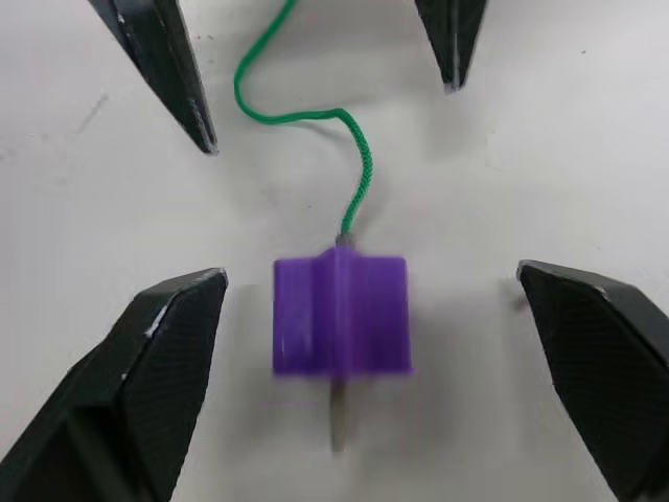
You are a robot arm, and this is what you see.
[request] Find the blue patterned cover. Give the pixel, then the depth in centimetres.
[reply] not found
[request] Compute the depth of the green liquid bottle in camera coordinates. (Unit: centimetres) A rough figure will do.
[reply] not in this picture
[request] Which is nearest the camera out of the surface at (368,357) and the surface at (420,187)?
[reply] the surface at (368,357)
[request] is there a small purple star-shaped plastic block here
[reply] yes
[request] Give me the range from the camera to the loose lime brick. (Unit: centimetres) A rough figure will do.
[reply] not in the image
